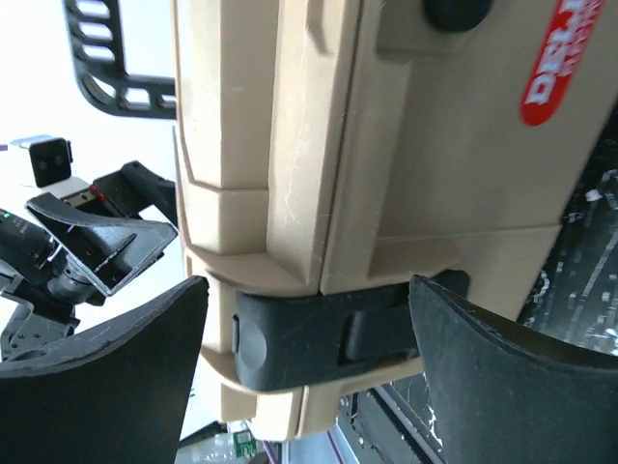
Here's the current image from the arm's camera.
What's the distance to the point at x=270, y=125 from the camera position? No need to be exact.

5 inches

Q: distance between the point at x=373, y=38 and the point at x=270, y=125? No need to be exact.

2 inches

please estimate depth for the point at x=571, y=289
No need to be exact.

9 inches

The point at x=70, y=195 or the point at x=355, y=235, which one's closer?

the point at x=355, y=235

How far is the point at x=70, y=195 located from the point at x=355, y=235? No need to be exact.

12 inches

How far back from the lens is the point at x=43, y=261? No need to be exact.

15 inches

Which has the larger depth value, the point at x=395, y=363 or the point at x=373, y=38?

the point at x=395, y=363

